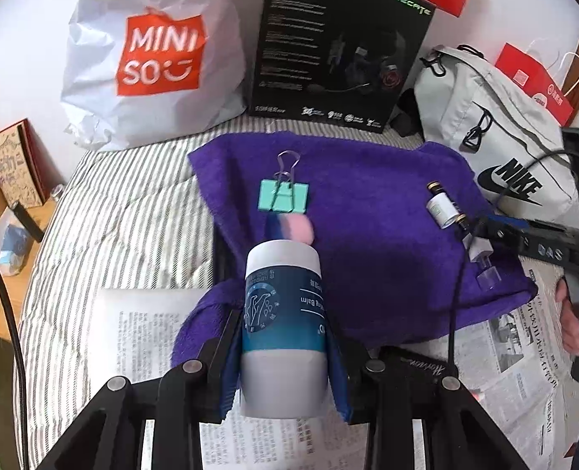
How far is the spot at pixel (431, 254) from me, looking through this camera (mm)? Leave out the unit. 237
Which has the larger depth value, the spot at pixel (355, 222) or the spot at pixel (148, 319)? spot at pixel (355, 222)
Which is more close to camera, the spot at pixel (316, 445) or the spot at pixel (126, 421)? spot at pixel (126, 421)
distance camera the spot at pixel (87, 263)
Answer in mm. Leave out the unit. 177
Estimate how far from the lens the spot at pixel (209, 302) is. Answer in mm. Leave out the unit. 140
